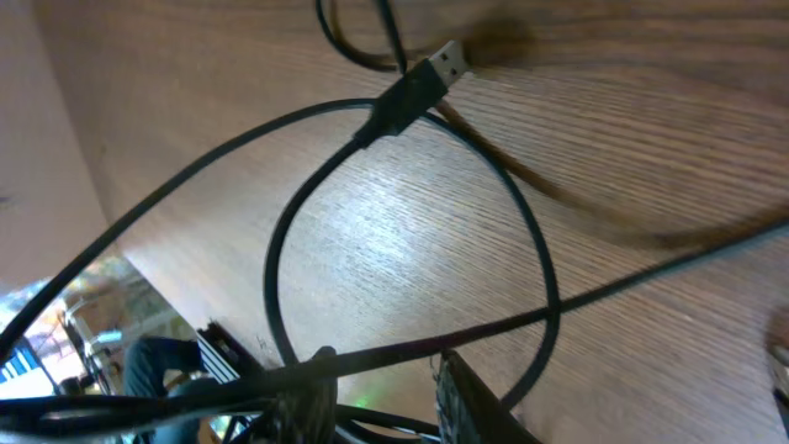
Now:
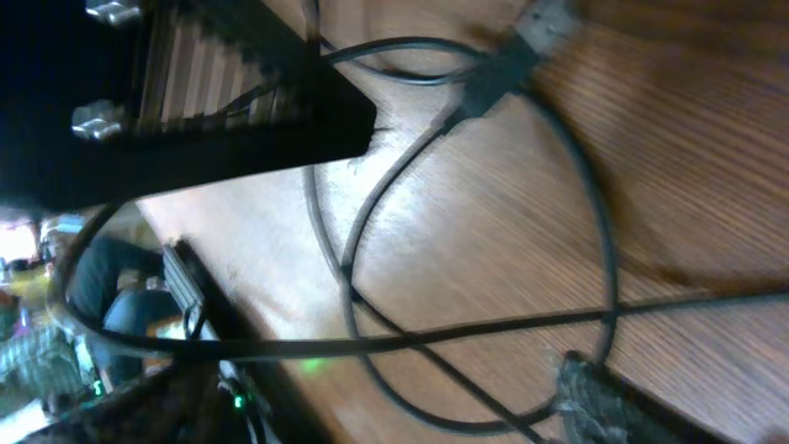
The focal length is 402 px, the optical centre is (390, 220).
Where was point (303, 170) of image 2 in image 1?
[300, 233]
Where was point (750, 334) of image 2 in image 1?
[683, 284]
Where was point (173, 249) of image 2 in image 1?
[205, 333]
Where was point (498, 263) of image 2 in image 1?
[476, 274]
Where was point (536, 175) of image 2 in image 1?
[482, 193]
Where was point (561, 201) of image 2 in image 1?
[507, 209]
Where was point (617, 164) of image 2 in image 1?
[538, 169]
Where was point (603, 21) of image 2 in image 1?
[492, 61]
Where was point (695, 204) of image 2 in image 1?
[606, 186]
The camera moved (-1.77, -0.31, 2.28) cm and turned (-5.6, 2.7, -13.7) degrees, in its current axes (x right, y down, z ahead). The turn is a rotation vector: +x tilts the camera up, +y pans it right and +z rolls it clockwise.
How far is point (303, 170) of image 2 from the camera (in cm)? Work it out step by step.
In image 1: (300, 233)
Lens distortion: small
Without the rotation = (300, 233) rotated by (5.6, -2.7, 13.7) degrees = (284, 170)
Disparity in x = 284 - 303 = -19 px
Pixels from centre = 284 - 390 = -106 px
Depth = (focal length * move right - pixels from centre * move ahead) / disparity = (402 * (-1.77) - (-106) * 2.28) / (-19) = (-711.54 - (-241.68)) / (-19) = -469.86 / (-19) = 24.7 cm
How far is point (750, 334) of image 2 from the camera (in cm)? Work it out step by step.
In image 1: (683, 284)
Lens distortion: small
Without the rotation = (683, 284) rotated by (5.6, -2.7, 13.7) degrees = (633, 305)
Disparity in x = 633 - 750 = -117 px
Pixels from centre = 633 - 390 = 243 px
Depth = (focal length * move right - pixels from centre * move ahead) / disparity = (402 * (-1.77) - 243 * 2.28) / (-117) = (-711.54 - 554.04) / (-117) = -1265.58 / (-117) = 10.8 cm
